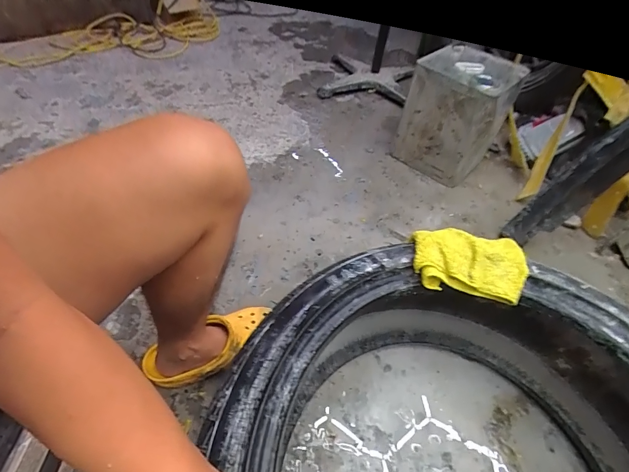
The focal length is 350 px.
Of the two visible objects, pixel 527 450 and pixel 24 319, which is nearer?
pixel 24 319

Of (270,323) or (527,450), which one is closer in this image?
(270,323)

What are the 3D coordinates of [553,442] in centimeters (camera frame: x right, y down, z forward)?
(41.4, 35.8, 60.5)

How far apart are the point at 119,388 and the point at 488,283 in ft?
1.54

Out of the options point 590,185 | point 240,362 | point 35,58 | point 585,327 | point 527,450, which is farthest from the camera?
point 35,58

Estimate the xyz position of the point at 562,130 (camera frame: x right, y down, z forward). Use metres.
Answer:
(0.736, -0.311, 1.034)

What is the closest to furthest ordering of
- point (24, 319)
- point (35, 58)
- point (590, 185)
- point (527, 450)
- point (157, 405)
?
point (24, 319)
point (157, 405)
point (527, 450)
point (590, 185)
point (35, 58)

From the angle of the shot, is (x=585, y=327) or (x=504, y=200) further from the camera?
(x=504, y=200)

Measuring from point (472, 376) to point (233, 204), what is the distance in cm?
58.6

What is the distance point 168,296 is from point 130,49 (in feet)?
4.79

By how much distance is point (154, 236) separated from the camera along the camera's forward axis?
30.4 centimetres

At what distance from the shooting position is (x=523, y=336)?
2.233 feet

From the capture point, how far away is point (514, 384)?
0.66 meters

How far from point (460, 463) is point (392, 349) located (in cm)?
21.0

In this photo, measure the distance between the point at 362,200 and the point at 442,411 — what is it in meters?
0.56

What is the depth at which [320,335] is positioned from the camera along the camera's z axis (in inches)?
17.68

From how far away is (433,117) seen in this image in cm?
101.5

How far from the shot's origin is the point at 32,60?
1398mm

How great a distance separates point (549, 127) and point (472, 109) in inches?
13.54

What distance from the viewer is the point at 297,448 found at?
1.876 feet

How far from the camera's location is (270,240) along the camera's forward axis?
85.9cm

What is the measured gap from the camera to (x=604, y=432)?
60.9 cm

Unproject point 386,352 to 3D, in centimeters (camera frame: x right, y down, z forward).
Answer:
(14.2, 23.1, 69.4)
